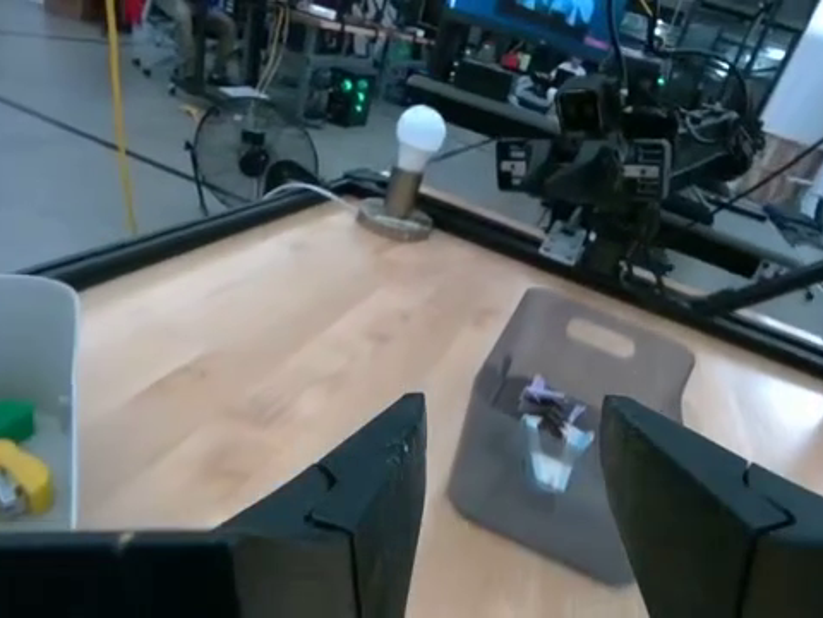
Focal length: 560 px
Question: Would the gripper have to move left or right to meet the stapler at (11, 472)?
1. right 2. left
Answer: 2

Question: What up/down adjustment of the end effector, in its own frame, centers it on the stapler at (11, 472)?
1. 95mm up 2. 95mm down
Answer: 2

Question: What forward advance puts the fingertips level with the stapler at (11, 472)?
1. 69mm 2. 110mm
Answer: 2

